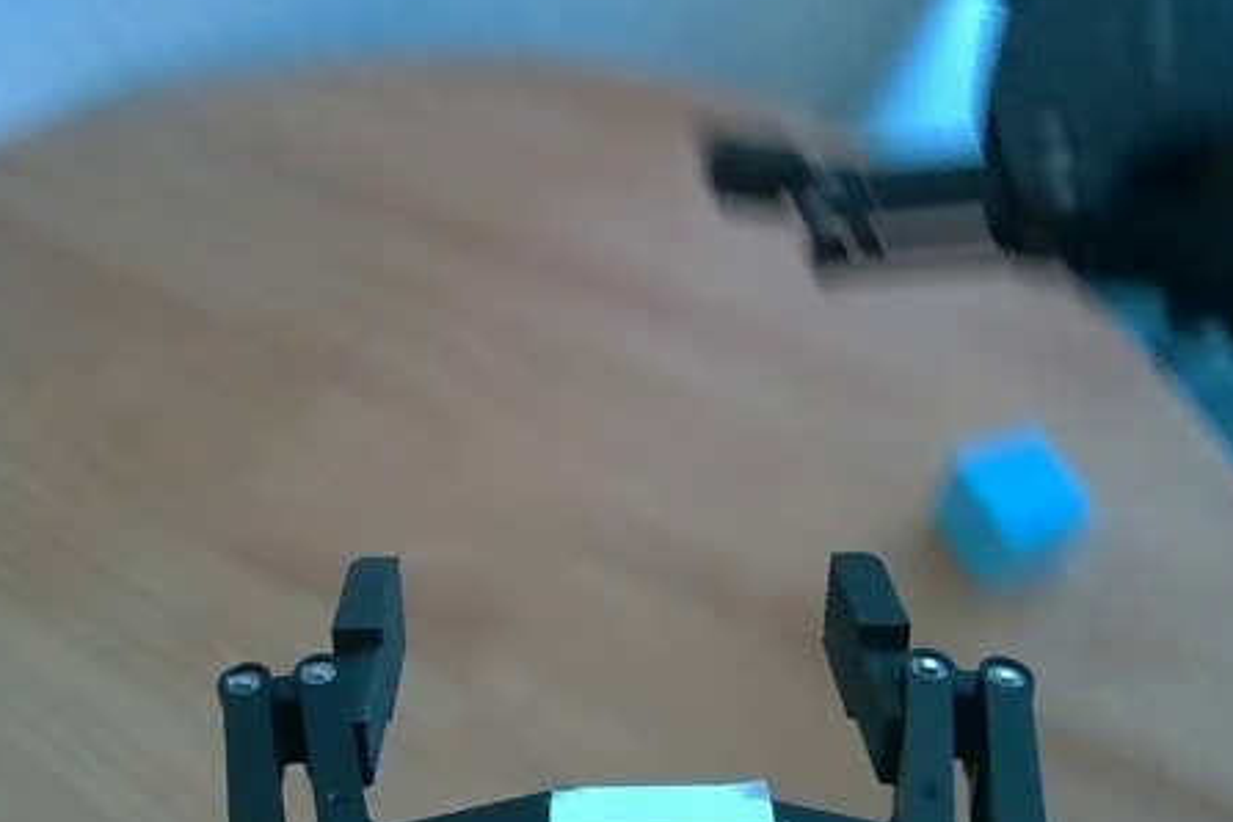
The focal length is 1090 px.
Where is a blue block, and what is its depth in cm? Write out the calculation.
Location: (1010, 514)
Edges: (948, 547), (1068, 467)
Size in the image = sqrt((1068 - 948)^2 + (547 - 467)^2) = 144 px
Actual size: about 4.3 cm
Depth = focal length * actual size / size in the image = 1090 * 4.3 / 144 = 32.5 cm
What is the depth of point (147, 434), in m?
0.376
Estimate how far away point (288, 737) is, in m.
0.139
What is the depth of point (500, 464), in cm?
36.6
